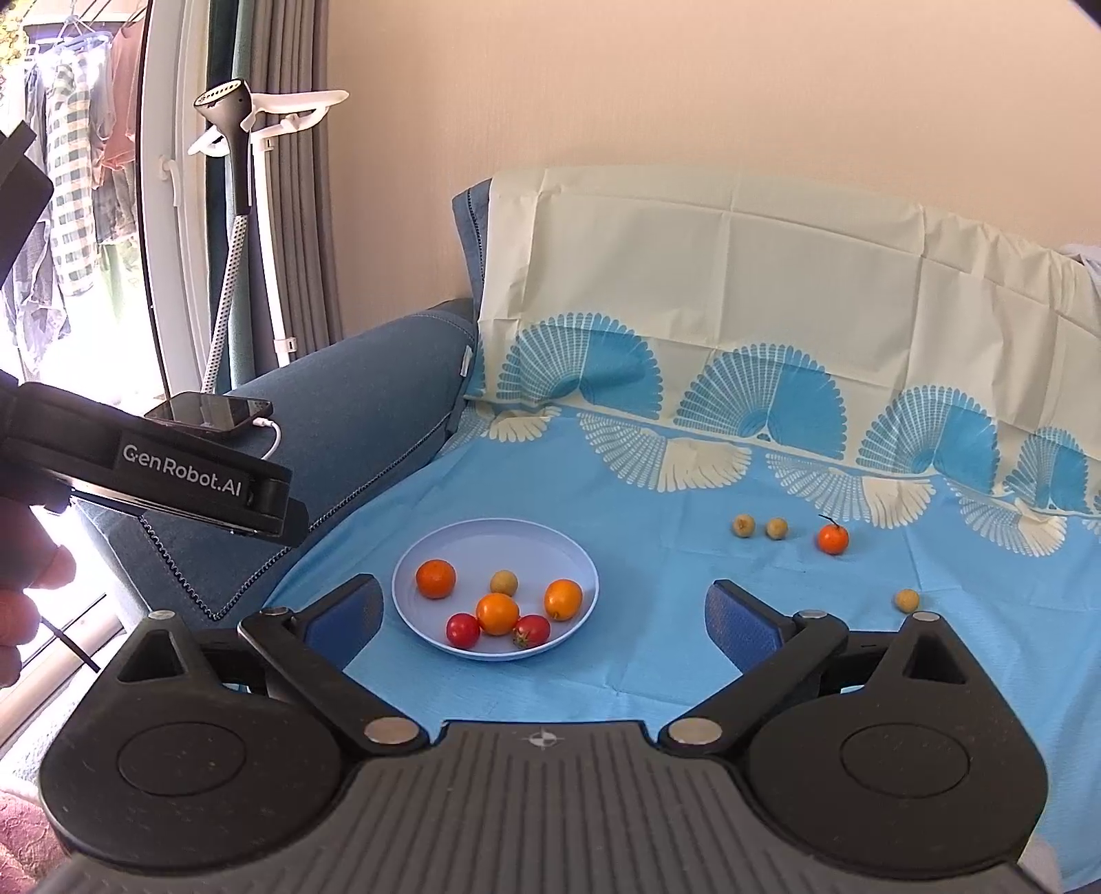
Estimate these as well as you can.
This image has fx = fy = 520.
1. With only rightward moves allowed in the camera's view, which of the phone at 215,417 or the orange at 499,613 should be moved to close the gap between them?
the phone
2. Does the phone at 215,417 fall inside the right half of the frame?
no
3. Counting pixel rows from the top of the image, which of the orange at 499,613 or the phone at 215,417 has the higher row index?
the orange
